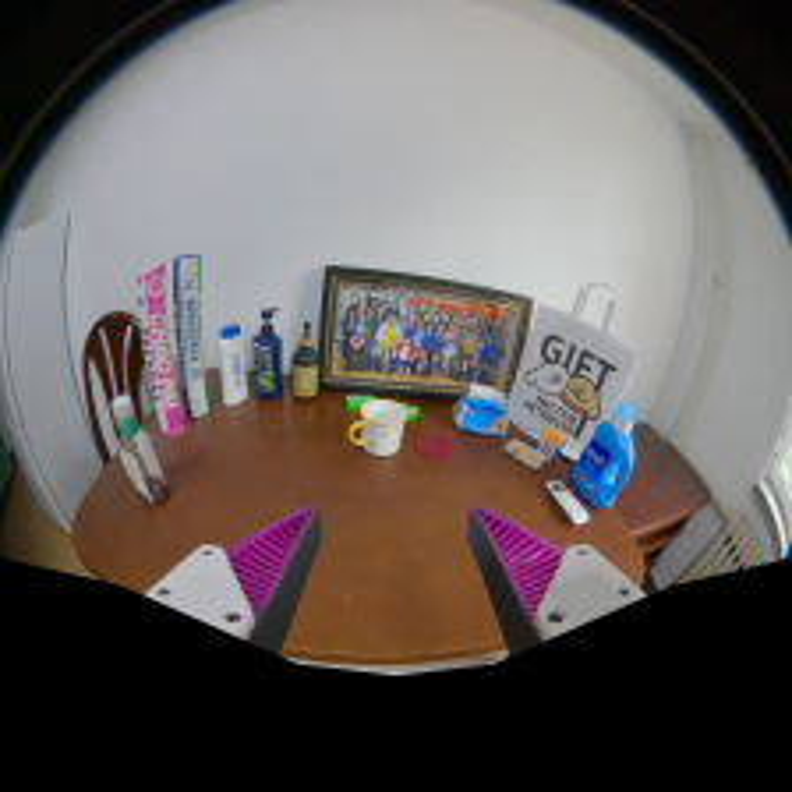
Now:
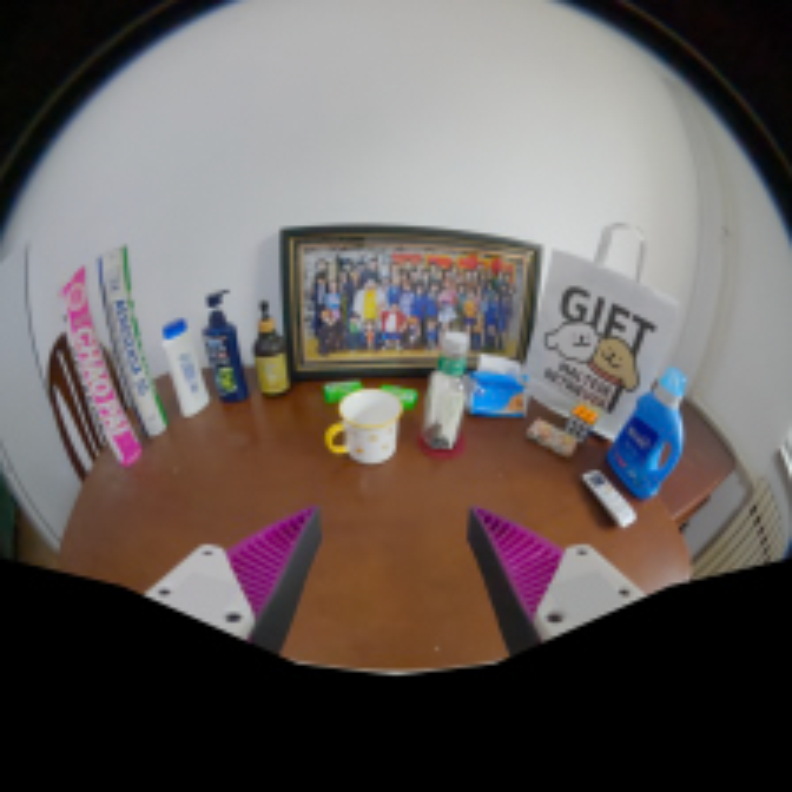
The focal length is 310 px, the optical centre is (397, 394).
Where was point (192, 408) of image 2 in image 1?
[234, 399]
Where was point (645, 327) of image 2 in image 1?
[607, 368]
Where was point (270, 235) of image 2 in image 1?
[315, 268]
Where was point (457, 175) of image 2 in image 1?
[470, 235]
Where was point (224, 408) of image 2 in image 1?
[259, 404]
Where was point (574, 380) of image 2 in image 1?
[548, 410]
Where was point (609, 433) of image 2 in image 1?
[574, 454]
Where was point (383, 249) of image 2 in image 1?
[404, 292]
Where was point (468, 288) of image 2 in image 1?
[469, 330]
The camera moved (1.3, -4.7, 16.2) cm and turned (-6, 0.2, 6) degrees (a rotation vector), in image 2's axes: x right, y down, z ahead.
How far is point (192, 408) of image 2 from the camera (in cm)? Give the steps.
In image 1: (234, 399)
Lens distortion: too large to triangulate
Depth ≈ 54.9 cm
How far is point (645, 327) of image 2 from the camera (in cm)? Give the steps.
In image 1: (607, 368)
Lens distortion: too large to triangulate
Depth ≈ 43.0 cm
